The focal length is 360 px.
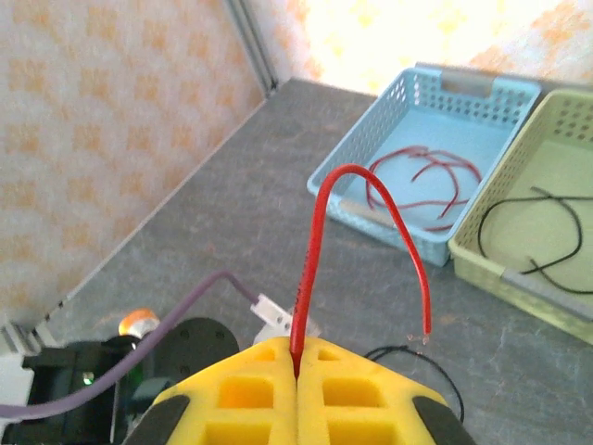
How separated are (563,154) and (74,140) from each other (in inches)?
30.38

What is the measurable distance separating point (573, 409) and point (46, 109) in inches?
31.14

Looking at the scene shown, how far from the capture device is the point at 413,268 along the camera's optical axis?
0.483 meters

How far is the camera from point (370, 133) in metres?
0.585

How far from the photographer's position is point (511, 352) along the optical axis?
394 millimetres

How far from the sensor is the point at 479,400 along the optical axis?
14.86 inches

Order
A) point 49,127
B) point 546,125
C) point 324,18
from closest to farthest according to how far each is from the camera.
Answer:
point 546,125
point 49,127
point 324,18

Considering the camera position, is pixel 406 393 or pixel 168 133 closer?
pixel 406 393

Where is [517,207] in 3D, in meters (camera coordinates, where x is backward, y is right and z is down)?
(-0.485, 0.293, -0.017)

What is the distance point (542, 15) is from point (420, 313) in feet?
1.312

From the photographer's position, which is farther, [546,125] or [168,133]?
[168,133]

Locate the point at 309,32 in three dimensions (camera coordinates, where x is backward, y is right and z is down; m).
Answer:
(-0.706, 0.017, -0.365)

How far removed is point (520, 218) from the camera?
47.5 cm

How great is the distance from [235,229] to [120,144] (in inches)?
11.28

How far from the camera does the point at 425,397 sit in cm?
6.3

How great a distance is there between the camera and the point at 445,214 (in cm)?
51.1

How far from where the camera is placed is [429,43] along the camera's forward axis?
565 mm
